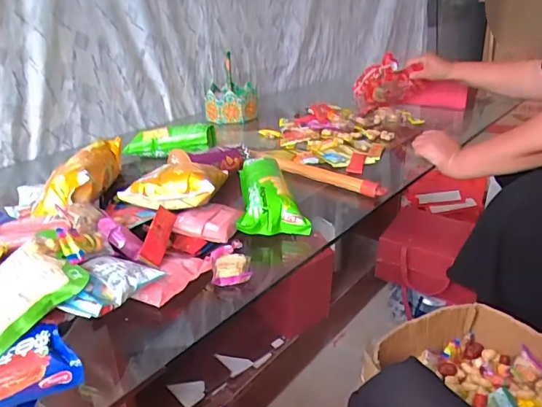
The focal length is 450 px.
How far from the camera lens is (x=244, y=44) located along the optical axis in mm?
1551

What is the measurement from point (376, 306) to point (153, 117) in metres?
0.841

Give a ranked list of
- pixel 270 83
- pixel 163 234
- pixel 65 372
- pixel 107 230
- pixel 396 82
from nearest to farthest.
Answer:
pixel 65 372
pixel 107 230
pixel 163 234
pixel 396 82
pixel 270 83

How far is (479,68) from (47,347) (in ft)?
3.668

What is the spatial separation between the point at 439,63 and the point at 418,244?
0.460m

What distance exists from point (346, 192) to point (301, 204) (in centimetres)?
10.9

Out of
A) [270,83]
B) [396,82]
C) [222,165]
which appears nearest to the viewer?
[222,165]

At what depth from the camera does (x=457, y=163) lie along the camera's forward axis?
0.905 m

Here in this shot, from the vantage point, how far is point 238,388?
2.931 feet

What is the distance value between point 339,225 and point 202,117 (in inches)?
26.82

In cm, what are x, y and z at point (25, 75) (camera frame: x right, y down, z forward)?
(-56.0, -29.2, 102.2)

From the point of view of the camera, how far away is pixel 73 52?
1.095 m

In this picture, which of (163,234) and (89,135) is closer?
(163,234)

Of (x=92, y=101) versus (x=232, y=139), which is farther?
(x=232, y=139)

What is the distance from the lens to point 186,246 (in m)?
0.656

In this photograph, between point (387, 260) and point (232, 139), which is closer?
point (387, 260)

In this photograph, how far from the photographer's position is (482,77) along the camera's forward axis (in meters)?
1.159

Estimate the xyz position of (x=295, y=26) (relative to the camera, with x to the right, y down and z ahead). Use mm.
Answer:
(98, -706, 1788)

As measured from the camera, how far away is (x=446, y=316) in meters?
0.799

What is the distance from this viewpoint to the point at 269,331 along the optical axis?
990 mm

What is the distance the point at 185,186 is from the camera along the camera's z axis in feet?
2.160

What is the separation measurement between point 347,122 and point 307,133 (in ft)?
0.363

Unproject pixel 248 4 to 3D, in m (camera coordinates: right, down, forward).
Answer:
(-0.080, -0.698, 1.568)
